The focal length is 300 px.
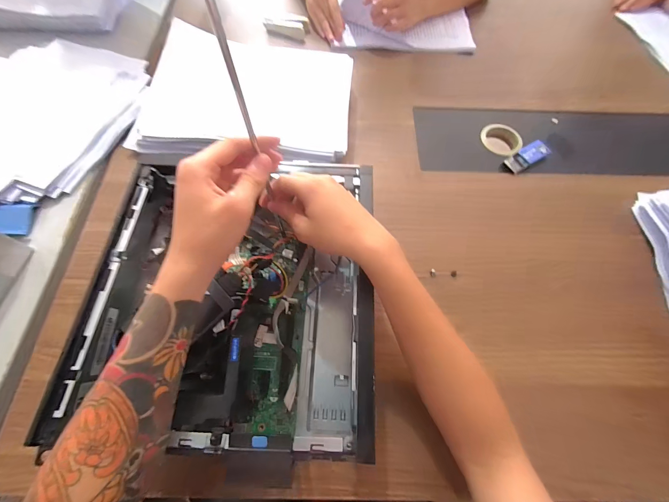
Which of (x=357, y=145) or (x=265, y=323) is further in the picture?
(x=357, y=145)

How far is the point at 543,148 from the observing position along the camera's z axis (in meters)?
0.512

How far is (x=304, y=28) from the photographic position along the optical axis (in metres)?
0.634

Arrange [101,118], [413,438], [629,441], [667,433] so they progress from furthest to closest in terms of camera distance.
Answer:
1. [101,118]
2. [629,441]
3. [667,433]
4. [413,438]

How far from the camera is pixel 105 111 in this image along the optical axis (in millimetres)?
538

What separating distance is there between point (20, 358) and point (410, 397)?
47.1 cm

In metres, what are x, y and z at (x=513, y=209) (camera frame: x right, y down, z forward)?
(0.264, -0.061, 0.444)

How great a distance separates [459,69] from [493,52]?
0.316 ft

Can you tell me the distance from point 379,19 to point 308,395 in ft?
2.303

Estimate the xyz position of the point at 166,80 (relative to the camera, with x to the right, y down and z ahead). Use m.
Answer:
(-0.270, -0.274, 0.483)

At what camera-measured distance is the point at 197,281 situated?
0.792 ft

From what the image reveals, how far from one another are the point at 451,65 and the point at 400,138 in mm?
247

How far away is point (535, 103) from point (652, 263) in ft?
1.123

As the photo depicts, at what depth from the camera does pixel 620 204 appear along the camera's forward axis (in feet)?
1.579

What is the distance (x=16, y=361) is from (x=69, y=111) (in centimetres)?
42.3

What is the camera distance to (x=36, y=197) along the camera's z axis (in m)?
0.448

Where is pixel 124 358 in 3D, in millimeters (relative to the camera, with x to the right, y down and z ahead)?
(-152, 78, 218)

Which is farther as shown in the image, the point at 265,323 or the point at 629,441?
the point at 629,441

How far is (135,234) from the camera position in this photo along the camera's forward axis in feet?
1.133

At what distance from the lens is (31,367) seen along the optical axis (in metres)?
0.367

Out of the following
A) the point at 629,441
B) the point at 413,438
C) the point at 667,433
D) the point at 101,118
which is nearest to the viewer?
the point at 413,438

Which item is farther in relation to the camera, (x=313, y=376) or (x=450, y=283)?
(x=450, y=283)

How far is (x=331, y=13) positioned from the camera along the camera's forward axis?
2.023ft
